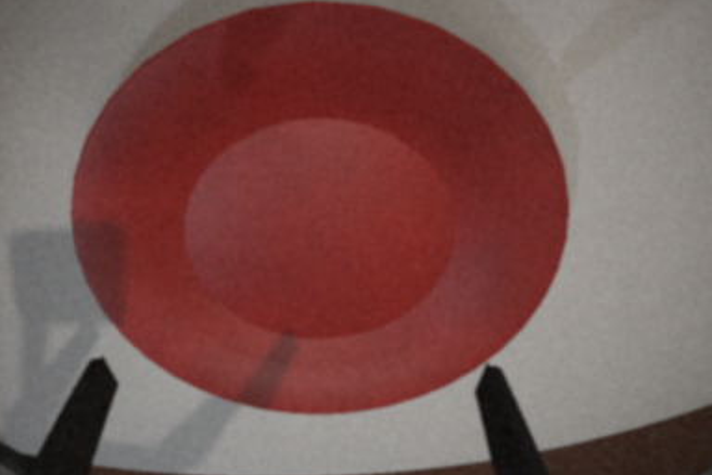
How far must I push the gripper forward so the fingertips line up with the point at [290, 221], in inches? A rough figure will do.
Still 3 in.
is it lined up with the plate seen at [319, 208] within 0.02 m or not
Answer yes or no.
yes
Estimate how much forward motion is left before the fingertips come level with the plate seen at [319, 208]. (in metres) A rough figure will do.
Estimated 0.09 m.
